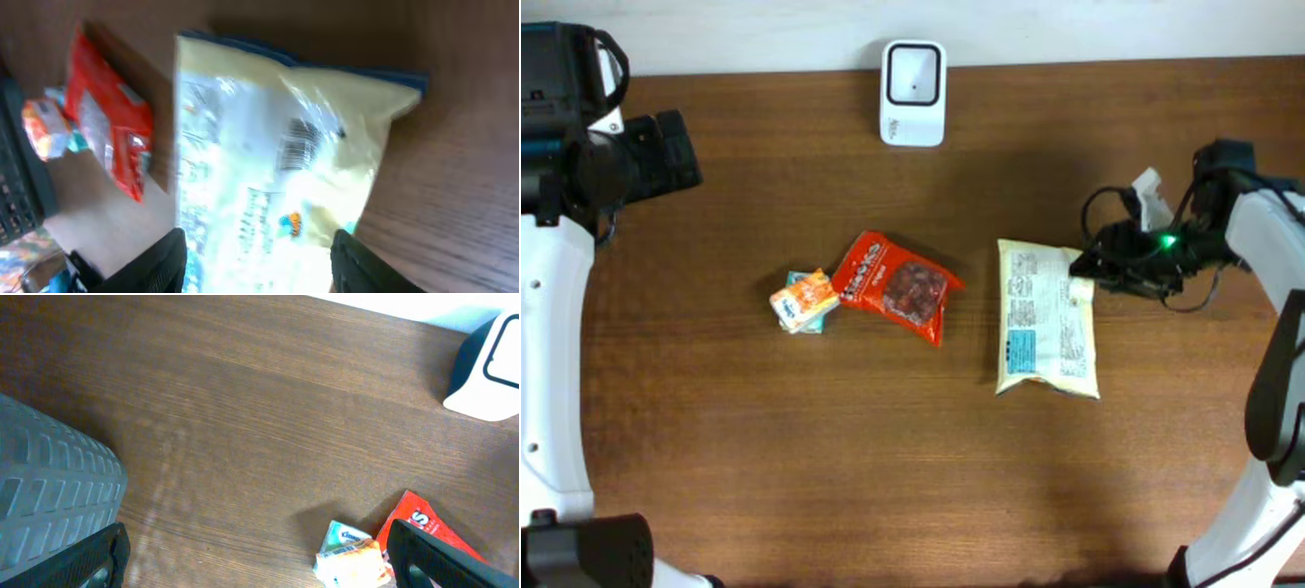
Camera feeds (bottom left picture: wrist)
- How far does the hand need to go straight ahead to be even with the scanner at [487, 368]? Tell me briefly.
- 0.287 m from the fingertips.
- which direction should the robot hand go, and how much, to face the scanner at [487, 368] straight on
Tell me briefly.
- 0.303 m right and 0.007 m up.
